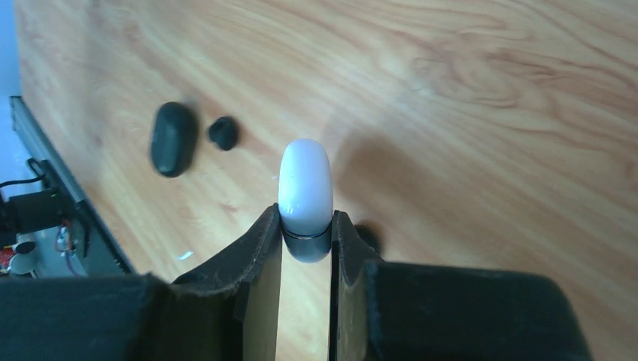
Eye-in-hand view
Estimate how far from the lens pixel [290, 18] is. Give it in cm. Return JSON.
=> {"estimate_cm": 18.4}
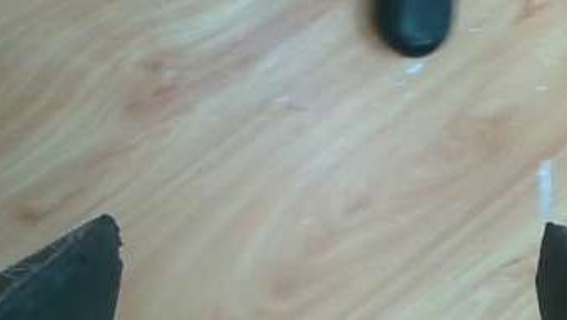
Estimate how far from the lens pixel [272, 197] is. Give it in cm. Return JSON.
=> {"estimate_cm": 33.2}
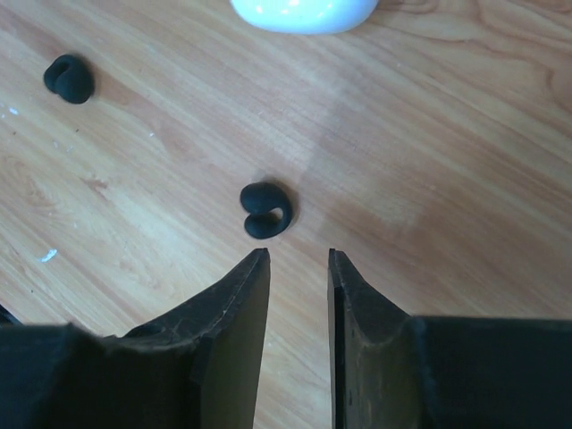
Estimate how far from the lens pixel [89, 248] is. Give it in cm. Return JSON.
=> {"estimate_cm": 26.2}
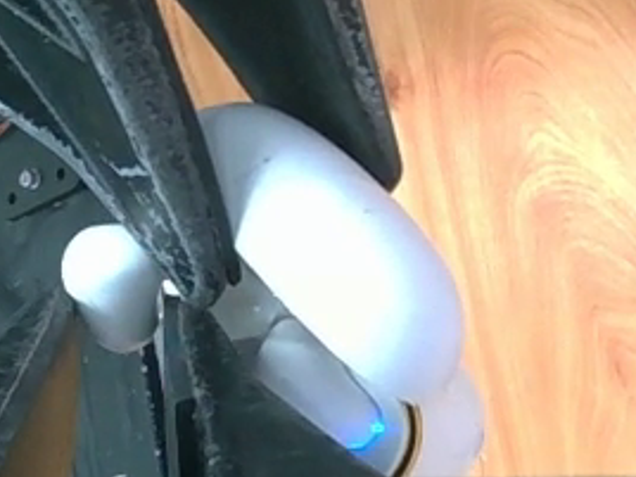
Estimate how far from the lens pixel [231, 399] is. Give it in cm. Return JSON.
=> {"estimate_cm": 9.9}
